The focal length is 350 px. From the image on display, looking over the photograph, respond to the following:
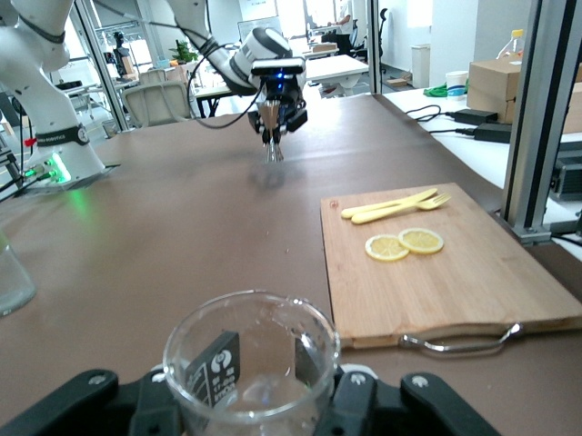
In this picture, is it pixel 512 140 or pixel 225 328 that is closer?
pixel 225 328

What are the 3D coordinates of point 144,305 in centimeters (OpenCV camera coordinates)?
(-19.8, 11.4, 46.5)

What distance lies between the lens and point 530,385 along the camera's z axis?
0.960ft

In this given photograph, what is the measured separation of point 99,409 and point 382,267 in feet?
1.207

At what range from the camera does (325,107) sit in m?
1.457

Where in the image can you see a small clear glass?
(251, 363)

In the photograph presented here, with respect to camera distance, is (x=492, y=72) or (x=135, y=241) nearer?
(x=135, y=241)

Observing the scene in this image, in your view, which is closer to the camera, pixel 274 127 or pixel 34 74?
pixel 274 127

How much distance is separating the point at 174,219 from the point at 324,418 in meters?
0.651

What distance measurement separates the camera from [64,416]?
0.096 m

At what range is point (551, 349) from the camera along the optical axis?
319 millimetres

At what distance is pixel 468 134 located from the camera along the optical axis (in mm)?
875

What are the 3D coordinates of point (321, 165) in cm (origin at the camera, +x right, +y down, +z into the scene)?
(6.7, -12.8, 83.6)

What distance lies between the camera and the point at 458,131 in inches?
35.10

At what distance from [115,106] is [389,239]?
5.059ft

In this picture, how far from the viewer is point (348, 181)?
734mm

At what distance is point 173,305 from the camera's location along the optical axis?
456 millimetres
